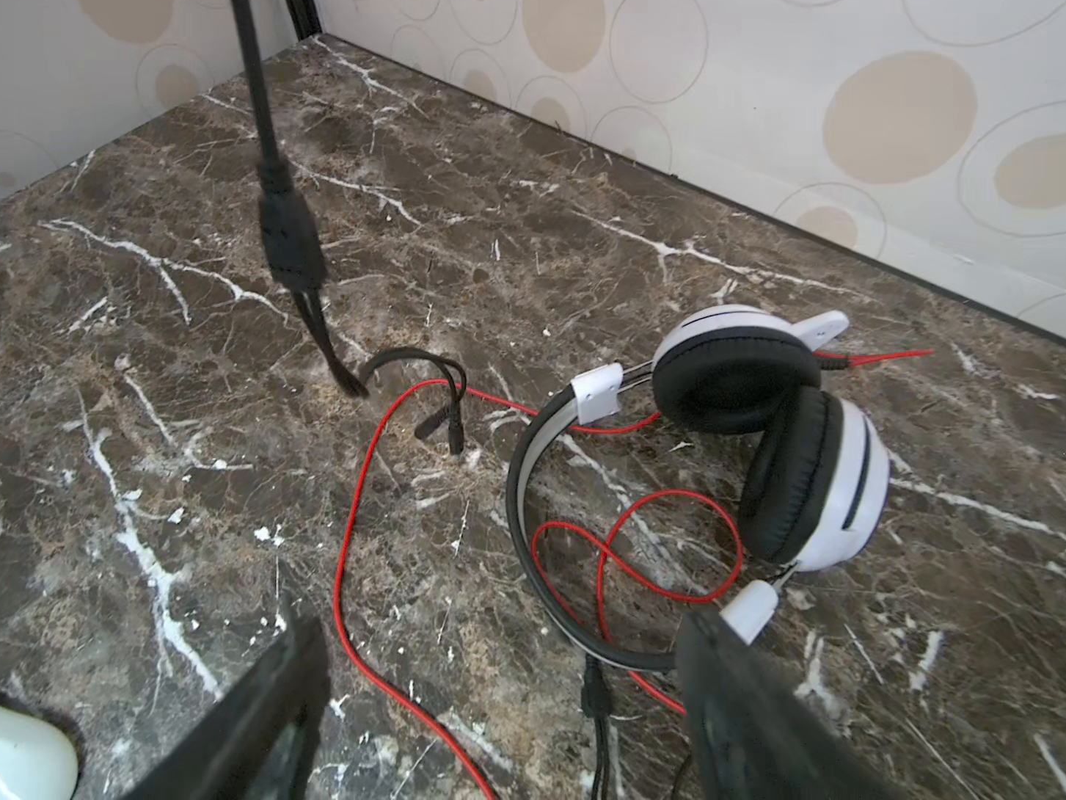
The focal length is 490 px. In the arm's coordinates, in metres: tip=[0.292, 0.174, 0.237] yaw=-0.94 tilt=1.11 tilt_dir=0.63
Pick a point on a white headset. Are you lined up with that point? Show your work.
White headset: pixel (816, 468)
Spot straight below the gripper: (504, 712)
Error right in the image ≈ 0.160 m
Error up in the image ≈ 0.090 m
Image right, in the arm's axes = (cos(yaw), sin(yaw)) = (cos(-0.94), sin(-0.94)) = (0.590, -0.808)
Image up, in the arm's axes = (-sin(yaw), cos(yaw)) = (0.808, 0.590)
Move = error right × image right + error up × image up = 0.160 × (0.590, -0.808) + 0.090 × (0.808, 0.590) = (0.167, -0.076) m
Target = tip + move = (0.292, 0.174) + (0.167, -0.076) = (0.459, 0.098) m
Length of the move = √(0.167² + (-0.076)²) = 0.183 m
Lined up (within 0.02 m)? 0.183 ≥ 0.02, so no
